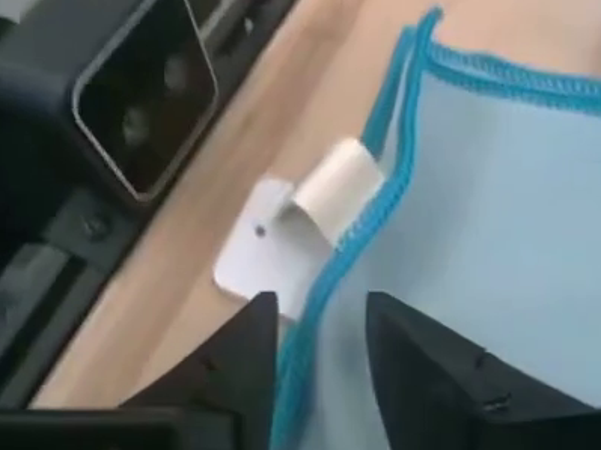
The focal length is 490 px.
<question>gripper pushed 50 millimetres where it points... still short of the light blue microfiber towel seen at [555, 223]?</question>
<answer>No</answer>
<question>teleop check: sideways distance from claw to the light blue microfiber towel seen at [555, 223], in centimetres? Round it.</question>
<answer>Right: 7 centimetres</answer>
